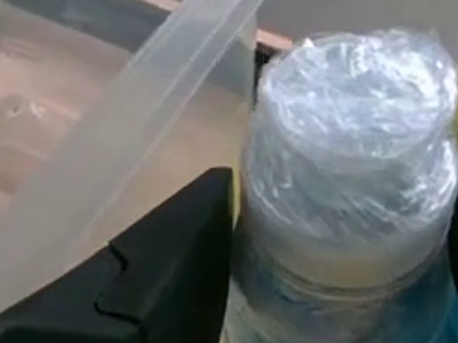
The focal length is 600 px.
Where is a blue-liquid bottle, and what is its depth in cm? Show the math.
Location: (352, 123)
Opposite edges: (241, 216), (445, 236)
Apparent size = √((445 - 241)² + (236 - 216)²) = 205 px
True size ≈ 3.1 cm
Depth = focal length × true size / apparent size = 600 × 3.1 / 205 = 9.1 cm
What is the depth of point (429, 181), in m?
0.087
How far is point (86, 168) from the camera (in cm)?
10.1
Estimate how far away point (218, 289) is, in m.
0.091
